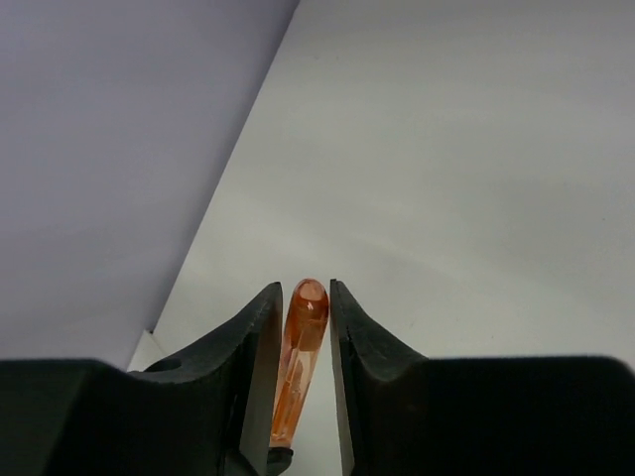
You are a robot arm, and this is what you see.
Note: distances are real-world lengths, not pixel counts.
point-to-point distance the spot at (476, 180)–the spot at (131, 74) - 0.521 m.
true distance the spot at (581, 179) to the spot at (436, 92) - 0.194 m.
the spot at (198, 195) range from camera - 0.719 m.
